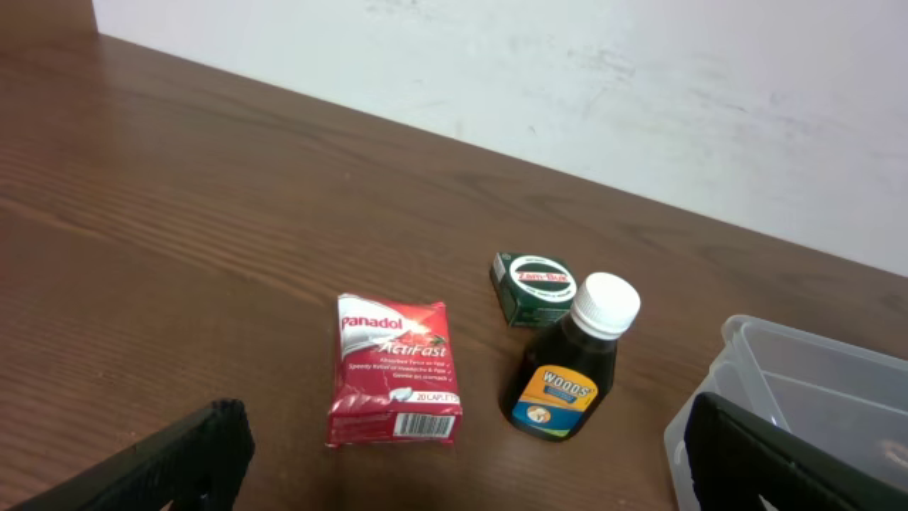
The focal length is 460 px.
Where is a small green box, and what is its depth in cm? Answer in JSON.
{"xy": [534, 283], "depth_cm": 35.9}
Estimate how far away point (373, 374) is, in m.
0.25
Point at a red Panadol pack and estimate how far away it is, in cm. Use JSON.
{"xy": [395, 405], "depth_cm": 23.8}
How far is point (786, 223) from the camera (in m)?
0.61
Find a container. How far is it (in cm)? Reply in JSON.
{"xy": [820, 385], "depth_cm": 26.4}
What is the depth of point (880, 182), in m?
0.56
